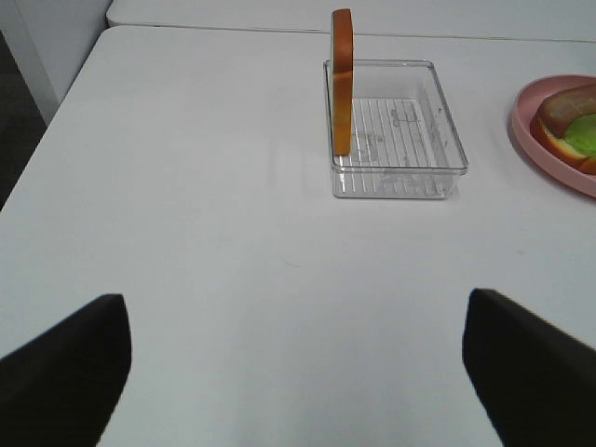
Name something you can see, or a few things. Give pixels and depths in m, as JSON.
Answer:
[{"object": "bread slice", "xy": [342, 83], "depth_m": 0.452}]

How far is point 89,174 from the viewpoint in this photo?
1.600ft

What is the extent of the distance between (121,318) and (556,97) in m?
0.574

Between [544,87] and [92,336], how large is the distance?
62.4 centimetres

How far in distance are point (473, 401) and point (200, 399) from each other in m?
0.203

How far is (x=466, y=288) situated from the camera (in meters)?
0.413

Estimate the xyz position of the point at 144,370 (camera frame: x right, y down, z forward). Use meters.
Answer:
(-0.116, 0.128, 0.354)

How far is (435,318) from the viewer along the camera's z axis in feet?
1.285

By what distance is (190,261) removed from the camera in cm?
42.1

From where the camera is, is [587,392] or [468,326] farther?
[468,326]

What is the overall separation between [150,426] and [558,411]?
1.021 feet

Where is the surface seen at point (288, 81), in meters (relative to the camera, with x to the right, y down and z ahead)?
(-0.011, -0.162, 0.613)

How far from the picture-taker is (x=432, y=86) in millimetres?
547

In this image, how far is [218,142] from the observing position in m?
0.529

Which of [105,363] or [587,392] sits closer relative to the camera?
[587,392]

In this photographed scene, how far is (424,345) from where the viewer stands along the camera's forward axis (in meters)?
0.375

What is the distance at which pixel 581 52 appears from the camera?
0.678 m

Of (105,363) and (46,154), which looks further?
(46,154)
